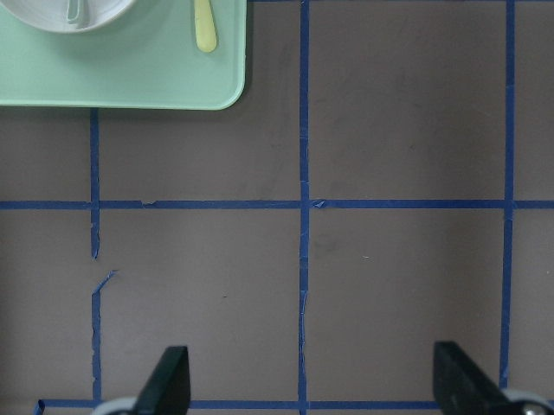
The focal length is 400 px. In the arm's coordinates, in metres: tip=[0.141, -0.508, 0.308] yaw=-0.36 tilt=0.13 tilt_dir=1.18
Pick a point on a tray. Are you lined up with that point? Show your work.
Tray: at (141, 60)
Where the gripper would land: (291, 266)
Gap right in the image ≈ -0.166 m
Gap up in the image ≈ 0.241 m
Image right, in the arm's axes = (cos(yaw), sin(yaw)) = (cos(-0.36), sin(-0.36)) = (0.936, -0.352)
Image up, in the arm's axes = (-sin(yaw), cos(yaw)) = (0.352, 0.936)
Move = gap right × image right + gap up × image up = -0.166 × (0.936, -0.352) + 0.241 × (0.352, 0.936) = (-0.071, 0.284) m
Goal = tip + move = (0.141, -0.508) + (-0.071, 0.284) = (0.070, -0.224) m
Distance to move = √((-0.071)² + 0.284²) = 0.293 m
Lined up (within 0.02 m)? 0.293 ≥ 0.02, so no
